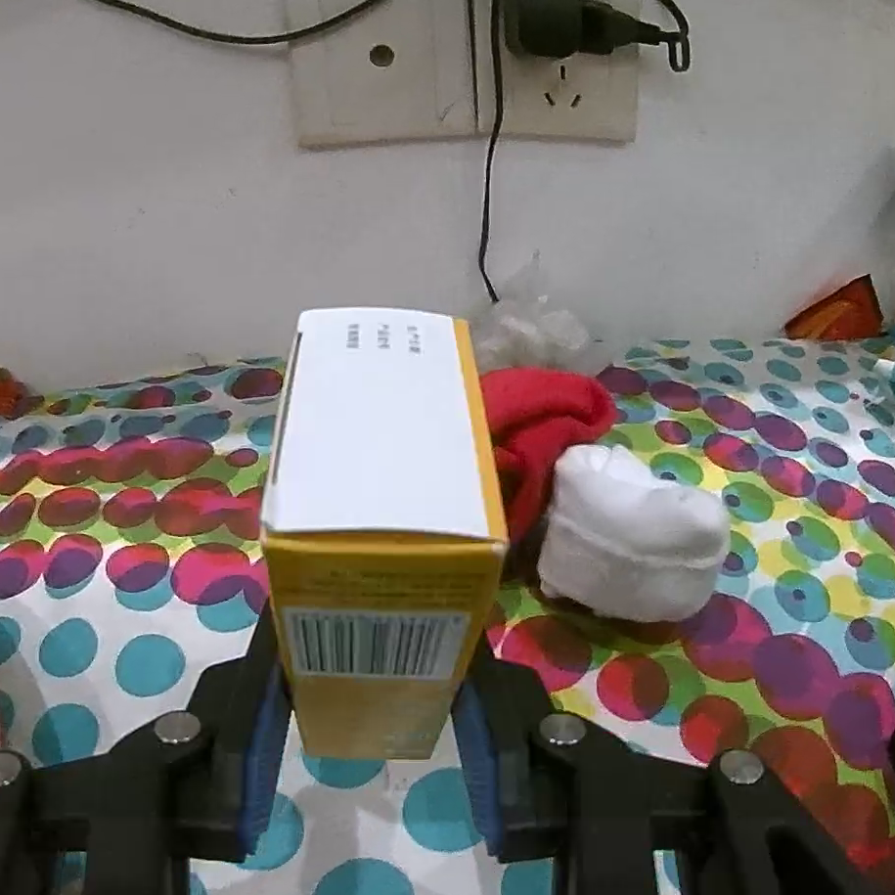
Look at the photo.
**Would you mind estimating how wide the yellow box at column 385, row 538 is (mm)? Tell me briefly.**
Edge to edge, the yellow box at column 385, row 538 spans 28 mm.

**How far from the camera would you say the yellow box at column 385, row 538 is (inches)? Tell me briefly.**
The depth of the yellow box at column 385, row 538 is 2.7 in.

